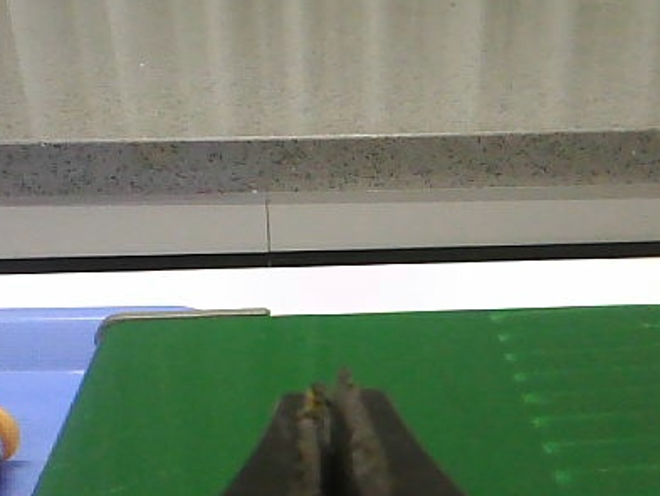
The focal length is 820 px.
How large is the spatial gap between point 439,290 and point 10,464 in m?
0.28

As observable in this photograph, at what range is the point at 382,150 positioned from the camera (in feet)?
1.79

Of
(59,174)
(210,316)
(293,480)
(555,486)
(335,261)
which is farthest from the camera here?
(335,261)

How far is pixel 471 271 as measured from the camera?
1.863 feet

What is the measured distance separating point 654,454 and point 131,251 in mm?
395

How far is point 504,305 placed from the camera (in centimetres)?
52.6

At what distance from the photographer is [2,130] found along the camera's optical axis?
56.3 cm

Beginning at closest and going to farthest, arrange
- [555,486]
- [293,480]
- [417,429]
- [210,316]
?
[293,480], [555,486], [417,429], [210,316]

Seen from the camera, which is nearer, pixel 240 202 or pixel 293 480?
pixel 293 480

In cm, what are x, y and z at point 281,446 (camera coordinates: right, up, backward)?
(-0.6, -2.5, -10.3)

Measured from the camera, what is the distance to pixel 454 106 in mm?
597

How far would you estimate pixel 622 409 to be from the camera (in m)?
0.32

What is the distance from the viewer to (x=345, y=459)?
10.3cm

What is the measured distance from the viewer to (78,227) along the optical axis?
574 mm

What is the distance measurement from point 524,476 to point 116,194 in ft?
1.19

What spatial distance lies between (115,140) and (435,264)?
0.23 metres

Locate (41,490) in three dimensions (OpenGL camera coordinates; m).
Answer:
(-0.100, -0.084, -0.287)

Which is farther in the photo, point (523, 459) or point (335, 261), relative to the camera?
point (335, 261)

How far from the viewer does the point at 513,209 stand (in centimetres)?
57.6

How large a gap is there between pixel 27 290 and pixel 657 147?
431mm

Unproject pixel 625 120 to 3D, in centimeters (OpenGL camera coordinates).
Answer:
(20.0, 8.6, -56.3)

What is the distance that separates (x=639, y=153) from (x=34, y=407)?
0.41 metres

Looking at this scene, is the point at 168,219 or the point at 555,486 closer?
the point at 555,486
